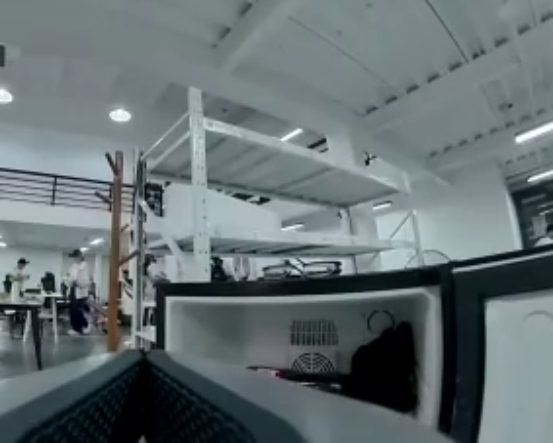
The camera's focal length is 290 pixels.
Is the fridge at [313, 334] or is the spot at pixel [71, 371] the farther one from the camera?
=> The fridge at [313, 334]
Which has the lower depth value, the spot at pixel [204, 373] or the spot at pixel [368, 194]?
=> The spot at pixel [204, 373]
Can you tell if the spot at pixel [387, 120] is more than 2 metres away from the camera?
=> Yes
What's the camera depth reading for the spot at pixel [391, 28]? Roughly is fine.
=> Approximately 2.1 metres
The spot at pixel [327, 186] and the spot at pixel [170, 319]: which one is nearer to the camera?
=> The spot at pixel [170, 319]
